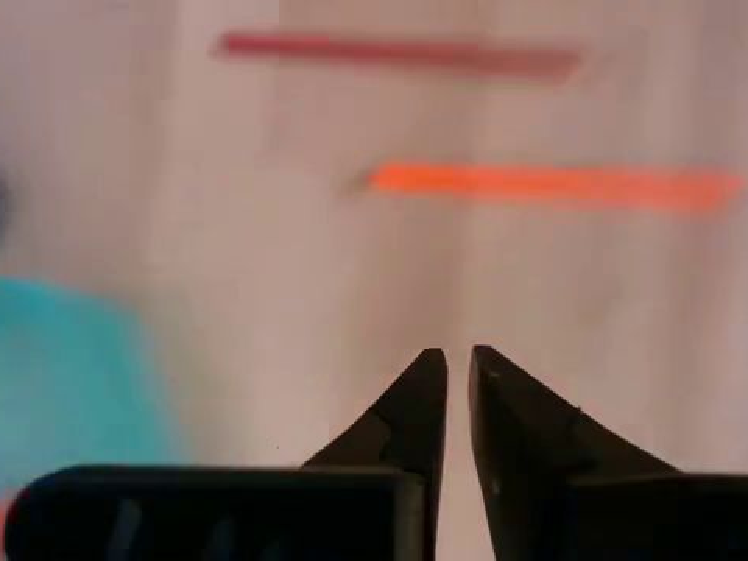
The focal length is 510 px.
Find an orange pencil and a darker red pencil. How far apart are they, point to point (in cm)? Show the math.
Orange pencil: pixel (695, 192), depth ≈ 24.1 cm
Darker red pencil: pixel (530, 61), depth ≈ 24.0 cm
Offset in the image plane ≈ 10.1 cm
Depth offset = 24.1 - 24.0 = 0.1 cm
Straight-line distance = √(offset in the image plane² + depth offset²) = √(10.1² + 0.1²) = 10.1 cm
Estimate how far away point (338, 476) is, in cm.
3.5
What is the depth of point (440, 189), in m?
0.236
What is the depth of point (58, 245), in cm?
23.0
